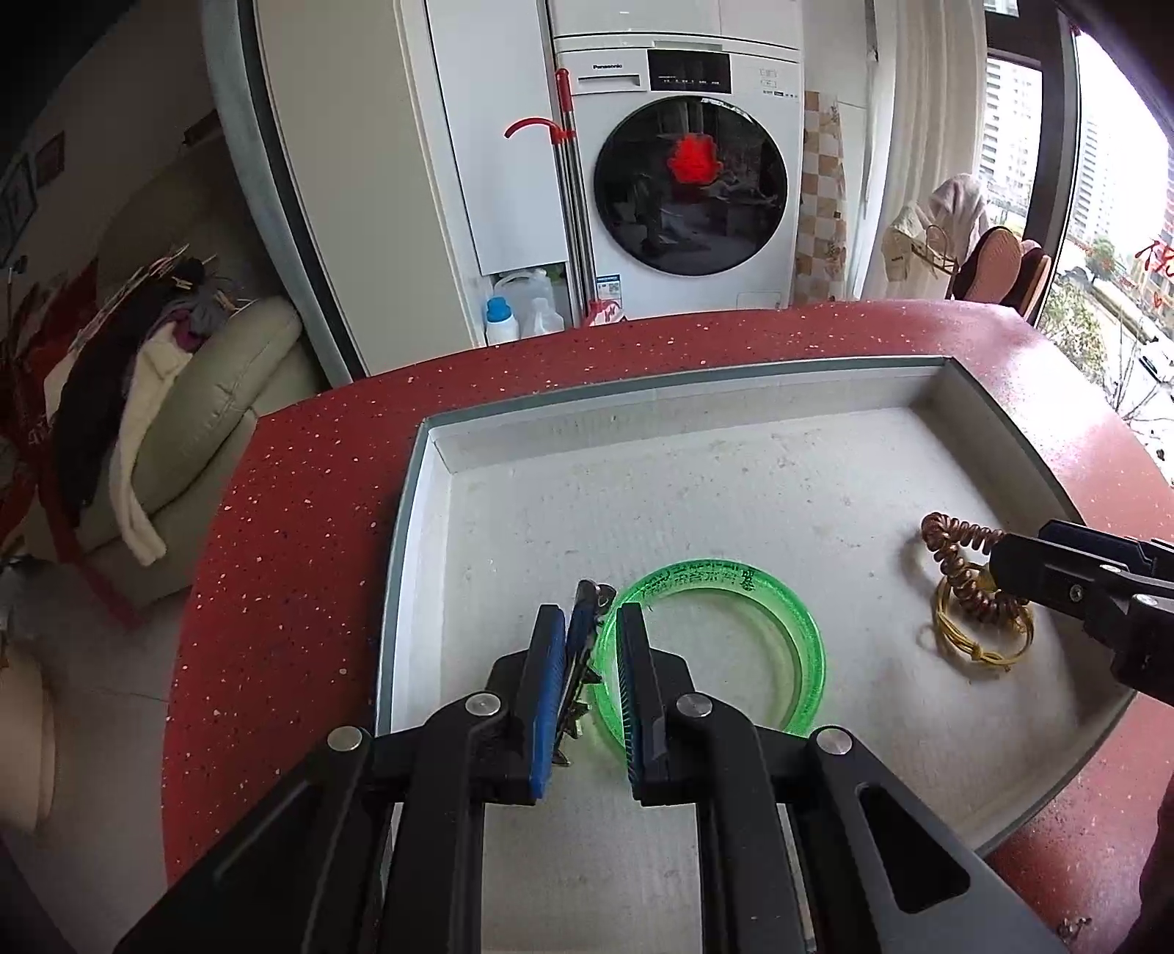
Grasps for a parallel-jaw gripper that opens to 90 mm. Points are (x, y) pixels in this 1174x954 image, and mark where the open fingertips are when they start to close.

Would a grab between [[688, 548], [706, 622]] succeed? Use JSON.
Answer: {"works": true}

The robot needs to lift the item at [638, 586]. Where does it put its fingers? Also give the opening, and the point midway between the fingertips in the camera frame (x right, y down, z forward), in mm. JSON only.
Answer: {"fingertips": [[639, 561], [832, 680]], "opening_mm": 83, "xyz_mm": [48, 41, 147]}

